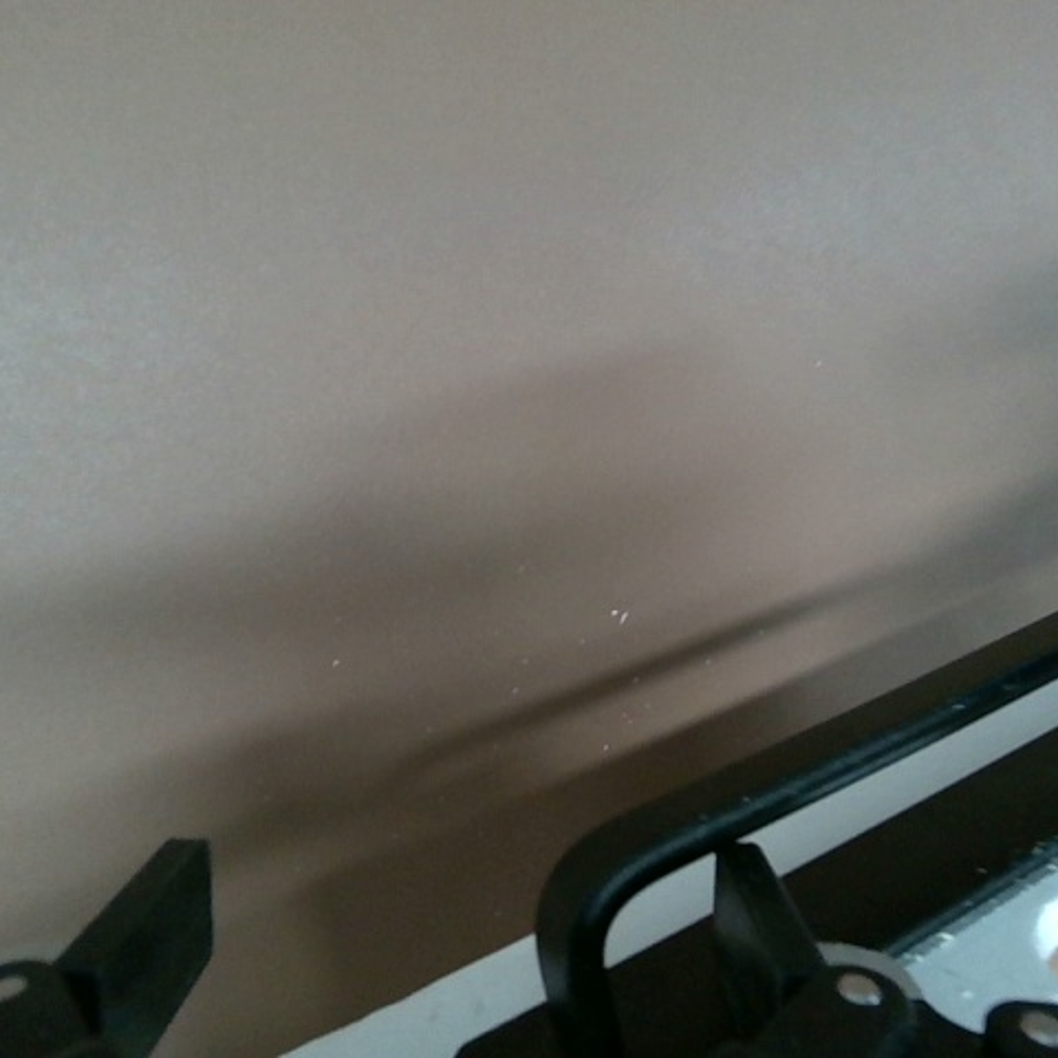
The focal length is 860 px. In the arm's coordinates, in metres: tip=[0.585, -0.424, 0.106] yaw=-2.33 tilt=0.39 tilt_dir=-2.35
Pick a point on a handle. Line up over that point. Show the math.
Handle: at (679, 827)
Going straight down, the gripper lands at: (347, 705)
Offset right in the image ≈ 0.034 m
Offset up in the image ≈ 0.009 m (measured parallel to the ground, though from here the point appears below the landing spot)
Image right, in the arm's axes = (cos(yaw), sin(yaw)) = (cos(-2.33), sin(-2.33)) = (-0.688, -0.725)
Image up, in the arm's axes = (-sin(yaw), cos(yaw)) = (0.725, -0.688)
Move = offset right × image right + offset up × image up = 0.034 × (-0.688, -0.725) + 0.009 × (0.725, -0.688) = (-0.017, -0.031) m
New position = tip + move = (0.585, -0.424) + (-0.017, -0.031) = (0.568, -0.455) m
Distance to move = √((-0.017)² + (-0.031)²) = 0.035 m
Lined up already (within 0.02 m)? 0.035 ≥ 0.02, so no
